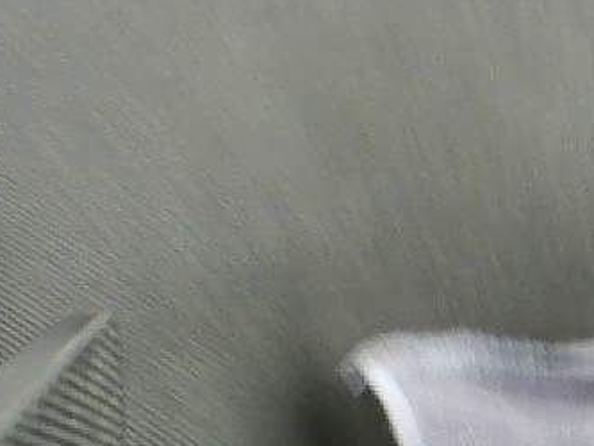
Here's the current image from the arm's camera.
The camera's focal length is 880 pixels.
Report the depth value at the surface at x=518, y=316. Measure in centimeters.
Roughly 24.7 cm.

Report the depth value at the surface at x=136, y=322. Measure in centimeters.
Roughly 27.0 cm.

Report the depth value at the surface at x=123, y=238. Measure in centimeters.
Roughly 28.6 cm.

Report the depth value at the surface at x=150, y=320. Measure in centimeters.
Roughly 26.9 cm.

